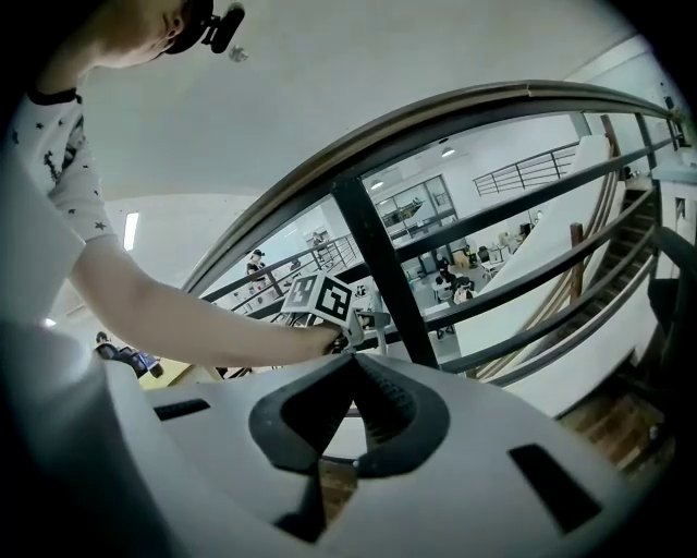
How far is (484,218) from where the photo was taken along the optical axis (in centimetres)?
24.7

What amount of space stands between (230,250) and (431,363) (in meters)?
0.598

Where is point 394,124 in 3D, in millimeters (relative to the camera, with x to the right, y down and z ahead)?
(72, -249, 212)

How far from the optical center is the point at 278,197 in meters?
0.297

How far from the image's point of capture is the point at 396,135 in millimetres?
220

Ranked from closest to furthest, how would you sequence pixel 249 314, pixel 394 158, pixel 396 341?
1. pixel 394 158
2. pixel 396 341
3. pixel 249 314

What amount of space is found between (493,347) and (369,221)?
18.24 inches

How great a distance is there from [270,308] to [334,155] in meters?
0.407

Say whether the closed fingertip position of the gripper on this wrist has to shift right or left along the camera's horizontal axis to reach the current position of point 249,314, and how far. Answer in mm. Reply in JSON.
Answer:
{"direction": "left", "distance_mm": 311}

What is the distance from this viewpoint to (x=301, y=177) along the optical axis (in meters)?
0.275

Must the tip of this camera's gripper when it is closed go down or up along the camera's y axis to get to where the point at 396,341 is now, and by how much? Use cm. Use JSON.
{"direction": "down", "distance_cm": 11.0}

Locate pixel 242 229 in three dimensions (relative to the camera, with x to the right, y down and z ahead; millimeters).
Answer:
(-257, -108, 339)

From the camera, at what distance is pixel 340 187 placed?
0.910 ft

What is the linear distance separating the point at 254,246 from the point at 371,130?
36.1 centimetres

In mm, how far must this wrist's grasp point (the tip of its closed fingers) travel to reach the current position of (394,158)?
301

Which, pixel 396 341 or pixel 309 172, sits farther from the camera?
pixel 396 341

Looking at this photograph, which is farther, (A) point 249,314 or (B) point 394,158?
(A) point 249,314

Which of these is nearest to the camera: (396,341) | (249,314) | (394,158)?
(394,158)

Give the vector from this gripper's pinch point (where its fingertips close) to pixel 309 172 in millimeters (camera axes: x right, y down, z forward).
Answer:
(-69, -241, 162)

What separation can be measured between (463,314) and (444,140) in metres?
0.347

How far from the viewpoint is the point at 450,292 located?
465.0 centimetres

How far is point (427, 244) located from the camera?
0.289 m

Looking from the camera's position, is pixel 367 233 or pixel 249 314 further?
pixel 249 314

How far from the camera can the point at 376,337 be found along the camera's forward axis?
14.83 inches

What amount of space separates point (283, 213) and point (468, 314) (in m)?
0.448

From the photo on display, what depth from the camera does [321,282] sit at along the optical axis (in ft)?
0.769

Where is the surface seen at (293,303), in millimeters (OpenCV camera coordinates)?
(-86, 43, 236)
